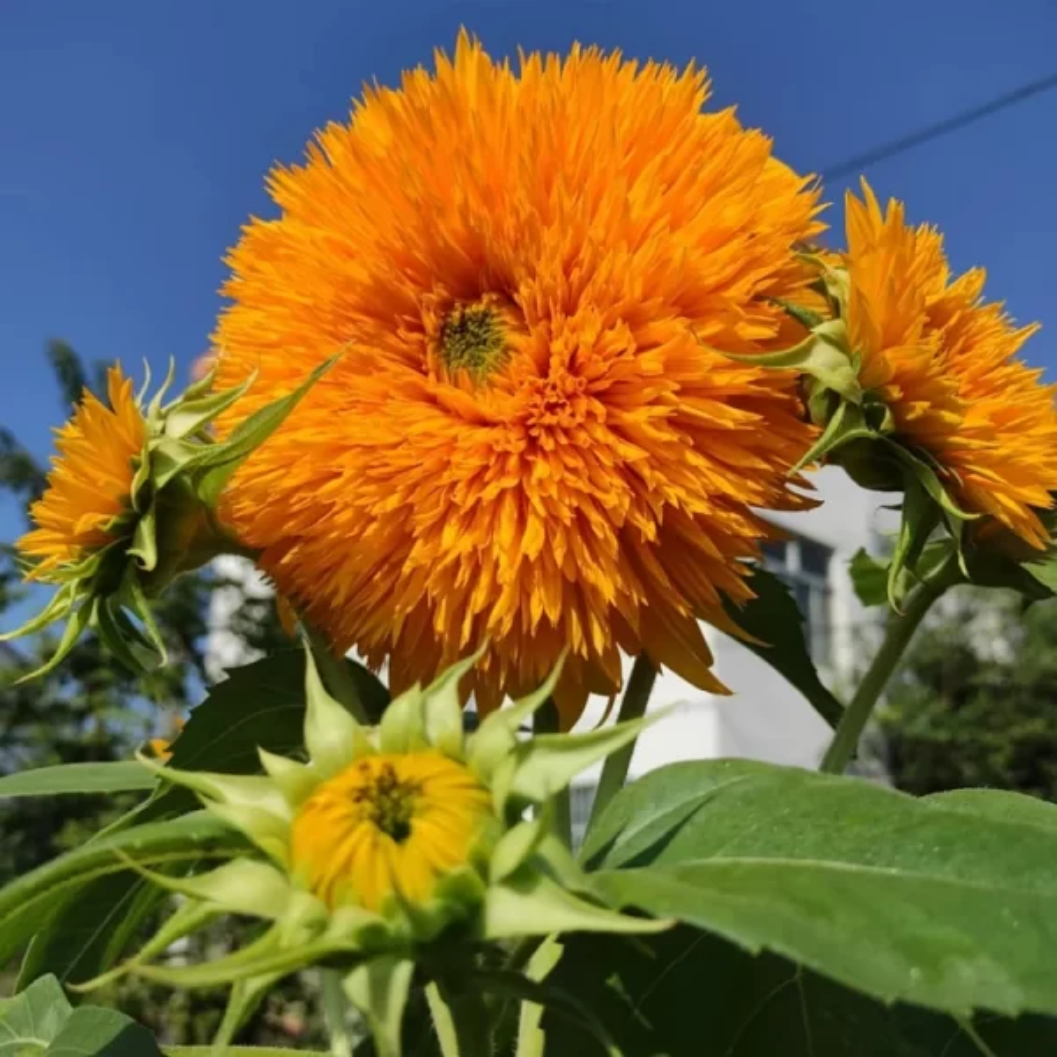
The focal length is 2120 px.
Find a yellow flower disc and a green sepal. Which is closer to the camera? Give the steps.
Yellow flower disc: at (522, 370), depth ≈ 46.2 cm
Green sepal: at (254, 960), depth ≈ 34.5 cm
Comparison: 34.5 < 46.2
Answer: green sepal
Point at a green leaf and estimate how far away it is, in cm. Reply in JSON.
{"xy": [198, 747], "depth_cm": 50.7}
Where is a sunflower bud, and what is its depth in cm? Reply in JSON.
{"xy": [393, 850], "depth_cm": 36.3}
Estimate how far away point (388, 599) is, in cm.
45.8
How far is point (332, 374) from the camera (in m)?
0.470
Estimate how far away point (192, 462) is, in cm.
45.1
